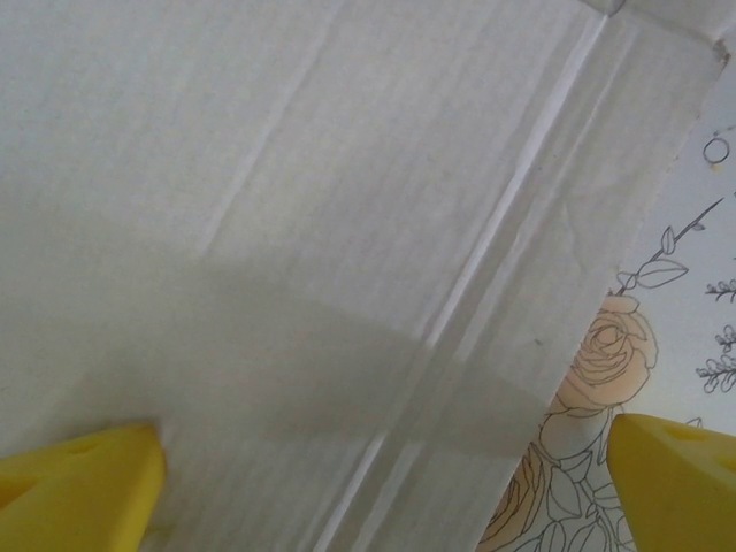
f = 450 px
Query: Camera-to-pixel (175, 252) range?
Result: Its depth is about 3.8 inches.
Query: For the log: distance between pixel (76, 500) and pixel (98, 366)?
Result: Roughly 1.3 inches in a straight line.
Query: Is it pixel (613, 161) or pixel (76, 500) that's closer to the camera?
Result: I'd say pixel (76, 500).
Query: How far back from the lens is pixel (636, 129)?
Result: Maybe 4.0 inches.
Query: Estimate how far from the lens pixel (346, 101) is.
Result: 4.0 inches or so.
